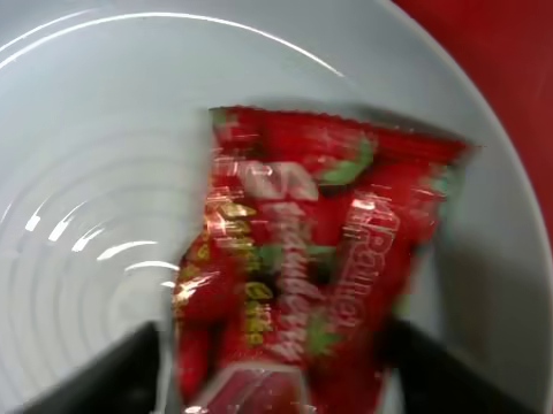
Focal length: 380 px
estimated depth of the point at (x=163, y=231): 9.9 centimeters
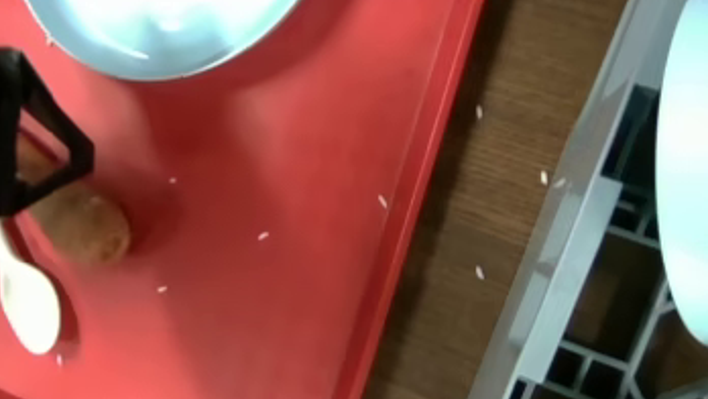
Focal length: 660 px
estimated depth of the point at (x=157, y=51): 34.3 centimeters
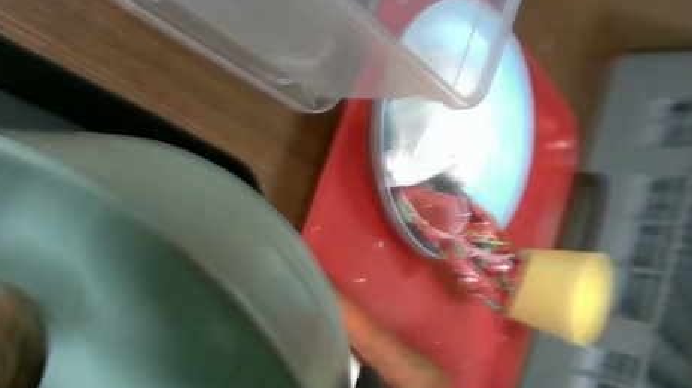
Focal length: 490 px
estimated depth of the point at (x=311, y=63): 24.3 centimeters
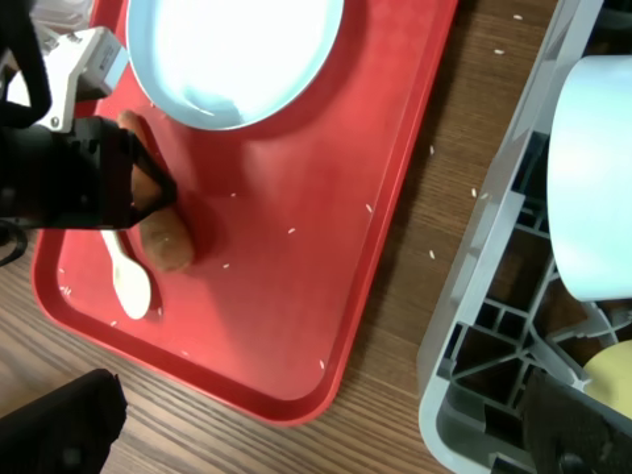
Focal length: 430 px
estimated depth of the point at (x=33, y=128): 23.9 centimeters
